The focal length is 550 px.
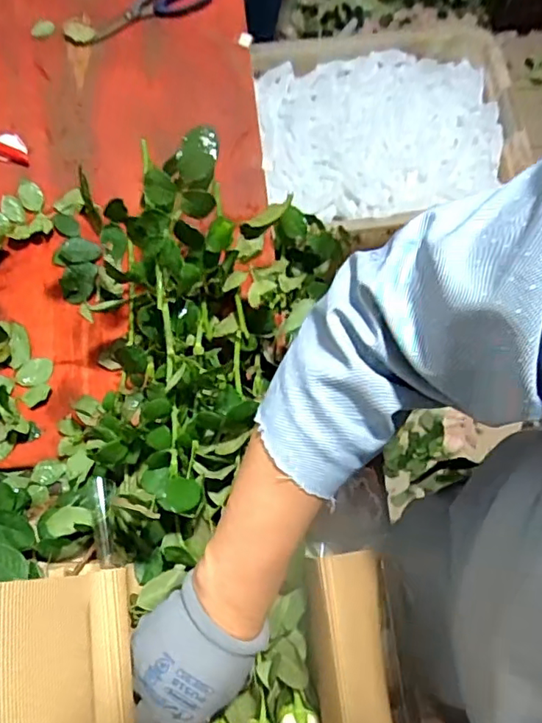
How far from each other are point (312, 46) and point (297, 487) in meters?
1.385

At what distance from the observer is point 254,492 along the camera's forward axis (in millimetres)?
370

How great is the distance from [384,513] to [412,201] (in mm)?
1023

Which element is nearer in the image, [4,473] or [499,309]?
[499,309]

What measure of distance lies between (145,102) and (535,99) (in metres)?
1.759

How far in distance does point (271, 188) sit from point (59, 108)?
2.433 ft

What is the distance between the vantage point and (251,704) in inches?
16.84

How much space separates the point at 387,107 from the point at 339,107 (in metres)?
0.109

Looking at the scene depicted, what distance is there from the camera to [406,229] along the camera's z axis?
13.03 inches

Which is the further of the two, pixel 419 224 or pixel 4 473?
pixel 4 473

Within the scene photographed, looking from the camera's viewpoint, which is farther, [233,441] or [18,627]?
[233,441]

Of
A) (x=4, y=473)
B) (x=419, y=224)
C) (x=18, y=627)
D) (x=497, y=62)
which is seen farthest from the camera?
(x=497, y=62)

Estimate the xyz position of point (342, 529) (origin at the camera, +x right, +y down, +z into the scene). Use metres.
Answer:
(0.068, 0.174, 0.552)

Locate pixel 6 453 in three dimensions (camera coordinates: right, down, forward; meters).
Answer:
(-0.281, 0.099, 0.539)

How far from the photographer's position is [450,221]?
314 mm

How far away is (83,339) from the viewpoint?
0.599 m

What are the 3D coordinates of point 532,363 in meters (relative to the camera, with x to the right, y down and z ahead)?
(0.107, 0.005, 0.258)

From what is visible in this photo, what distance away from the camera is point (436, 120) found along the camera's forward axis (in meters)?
1.532

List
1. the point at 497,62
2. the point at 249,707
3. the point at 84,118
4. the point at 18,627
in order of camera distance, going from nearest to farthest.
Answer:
the point at 18,627
the point at 249,707
the point at 84,118
the point at 497,62

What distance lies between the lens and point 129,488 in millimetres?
494

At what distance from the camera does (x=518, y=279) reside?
25.3 centimetres

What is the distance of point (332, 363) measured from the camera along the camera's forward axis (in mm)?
344

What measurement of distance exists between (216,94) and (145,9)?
14.9cm
